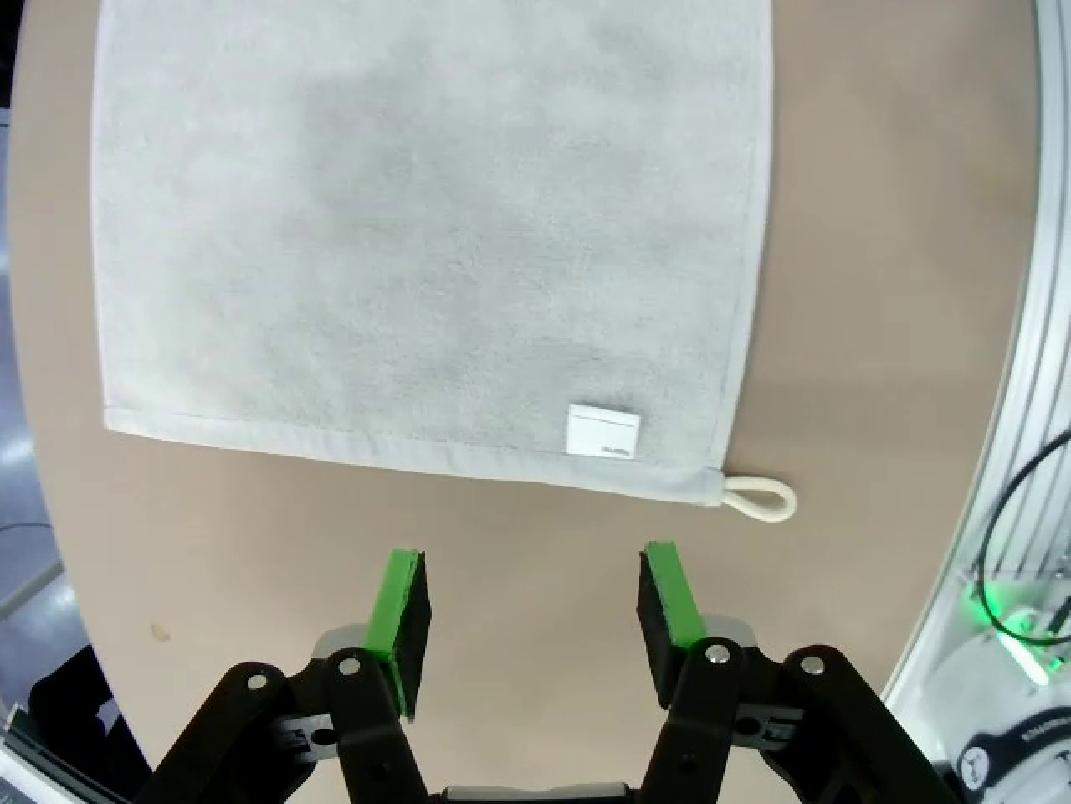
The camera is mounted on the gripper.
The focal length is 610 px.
quick one: x, y, z of the small white label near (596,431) from the camera in inches? axes x right, y down, z forward.
(1.1, 0.3, 10.7)
